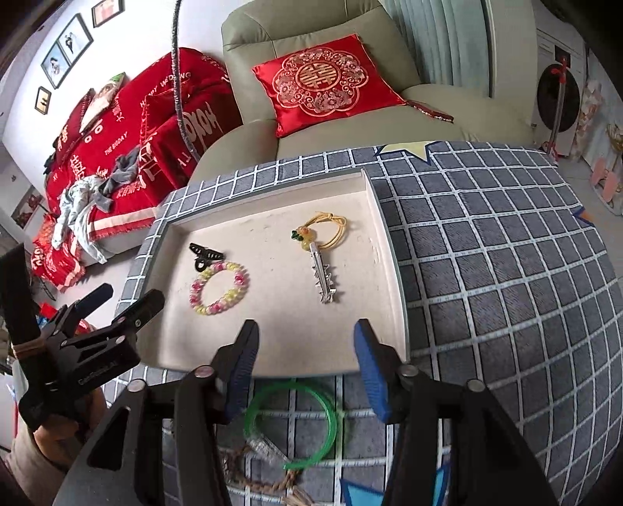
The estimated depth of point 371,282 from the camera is 0.211 metres.
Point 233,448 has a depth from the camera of 0.161 metres.
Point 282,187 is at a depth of 0.277 metres.
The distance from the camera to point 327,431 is 0.154 metres.
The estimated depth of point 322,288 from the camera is 0.215 metres.
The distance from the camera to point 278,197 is 0.286 metres.
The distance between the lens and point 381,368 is 0.080 metres.
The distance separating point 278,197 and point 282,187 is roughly 0.014 metres.
